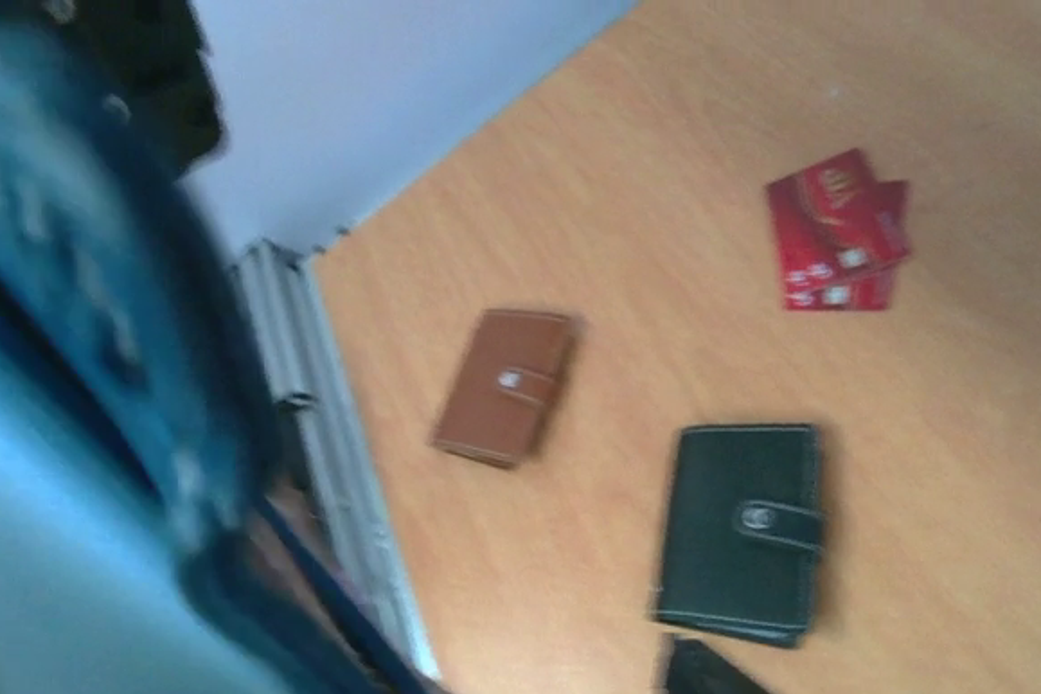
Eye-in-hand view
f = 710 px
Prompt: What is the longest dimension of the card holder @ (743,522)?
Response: Somewhere around 108 mm.

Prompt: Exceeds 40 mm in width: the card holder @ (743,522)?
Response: yes

